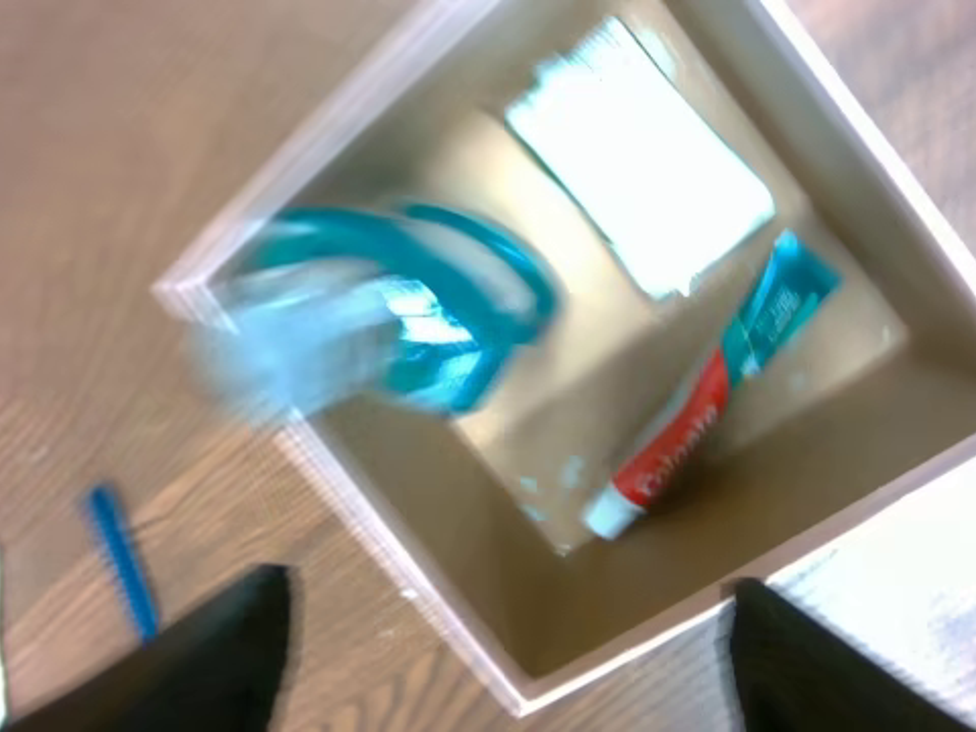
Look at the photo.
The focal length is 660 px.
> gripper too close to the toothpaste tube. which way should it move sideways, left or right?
Left
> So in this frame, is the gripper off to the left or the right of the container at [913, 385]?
Left
